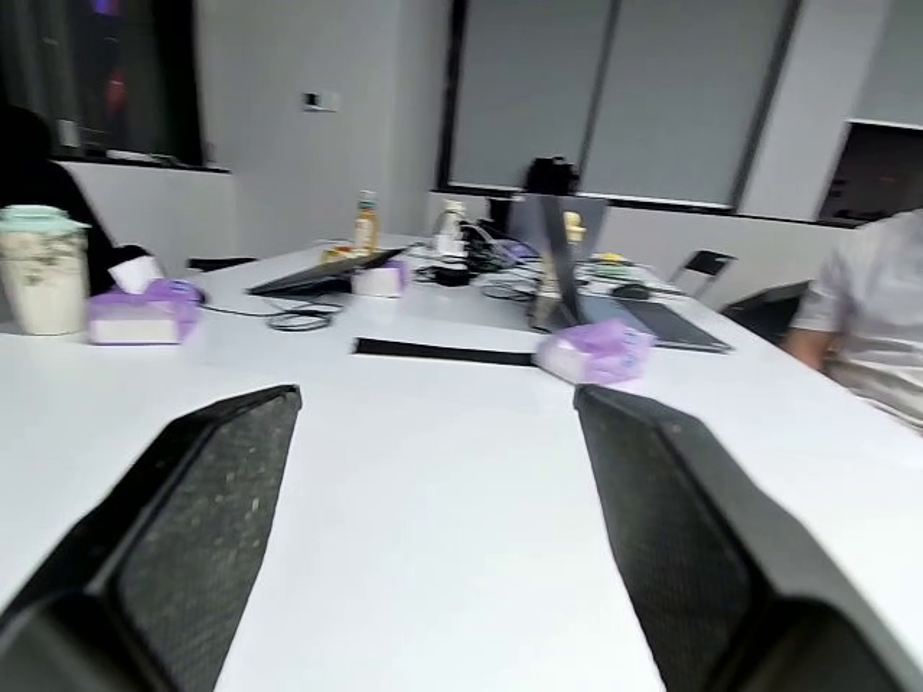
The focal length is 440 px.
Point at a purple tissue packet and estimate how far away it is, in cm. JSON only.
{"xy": [607, 352], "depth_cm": 55.8}
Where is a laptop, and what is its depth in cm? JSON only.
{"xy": [681, 330], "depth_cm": 83.3}
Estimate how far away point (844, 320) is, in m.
0.926
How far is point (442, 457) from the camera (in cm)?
38.7
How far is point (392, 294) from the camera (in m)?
0.911
